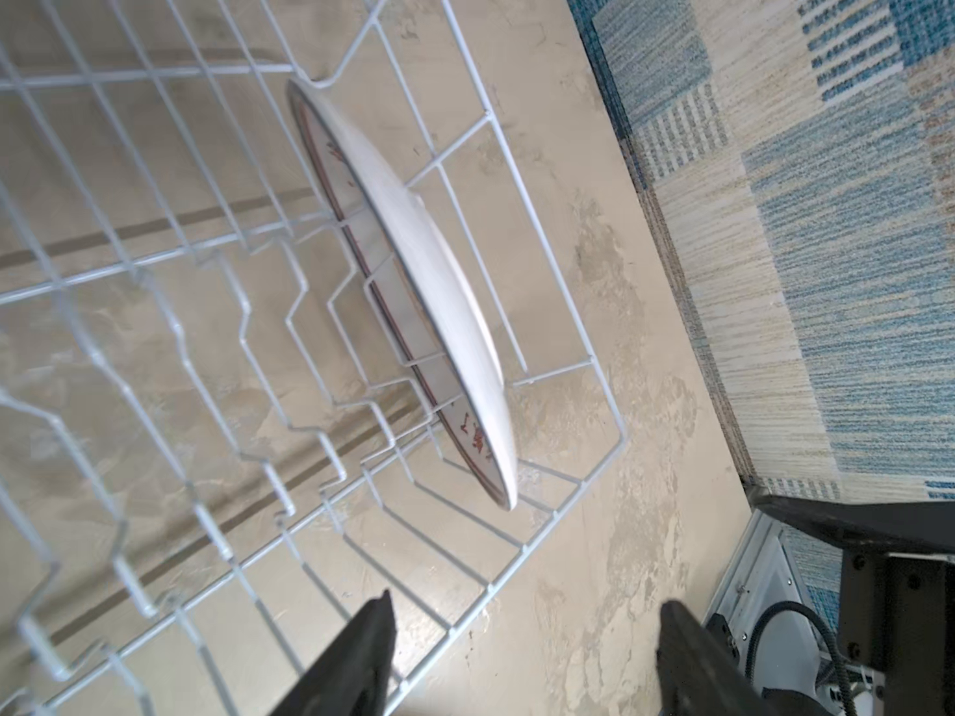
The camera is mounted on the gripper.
What forward distance along the gripper's pointing direction separates the fingertips from the dish rack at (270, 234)?
A: 31 cm
B: 21 cm
=> B
Which direction and how far sideways to align the fingertips with the dish rack?
A: 16 cm left
B: 16 cm right
=> A
How far does the TCP still need to travel forward to reach the level of the round white plate at (356, 177)?
A: 8 cm
B: 15 cm
C: 2 cm
D: 4 cm
=> A
Is the round white plate at (356, 177) left or right of the robot hand?
A: right
B: left
=> B
From the camera's perspective on the wrist, up or down to point at the round white plate at (356, 177)?
A: down
B: up
=> B
